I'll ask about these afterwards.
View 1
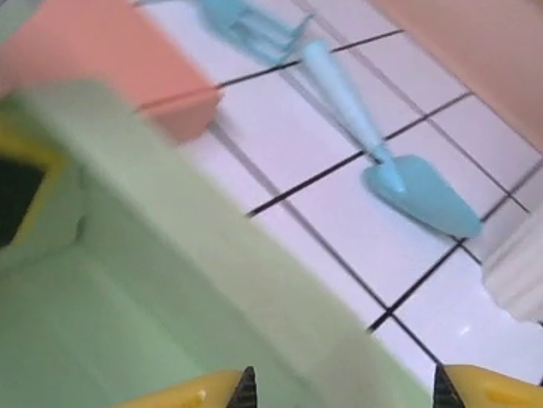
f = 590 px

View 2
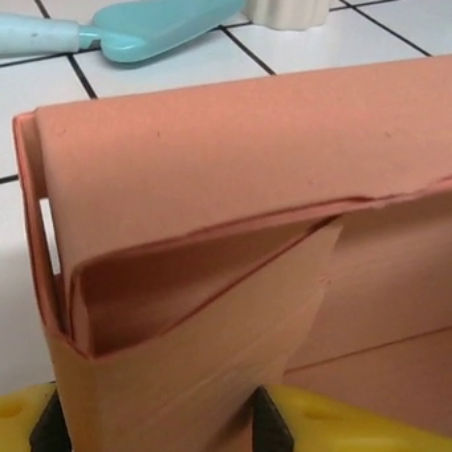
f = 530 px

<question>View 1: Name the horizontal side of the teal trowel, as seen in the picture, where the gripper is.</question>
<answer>left</answer>
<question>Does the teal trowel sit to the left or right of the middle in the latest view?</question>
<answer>left</answer>
